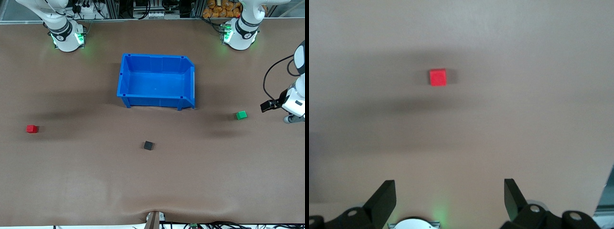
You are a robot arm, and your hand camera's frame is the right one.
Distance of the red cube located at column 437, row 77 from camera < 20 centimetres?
no
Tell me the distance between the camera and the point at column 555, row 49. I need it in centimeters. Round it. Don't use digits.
forty-four centimetres
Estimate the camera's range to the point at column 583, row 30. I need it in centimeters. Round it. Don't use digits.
forty-three centimetres
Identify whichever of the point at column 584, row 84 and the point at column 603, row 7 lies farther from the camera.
the point at column 584, row 84
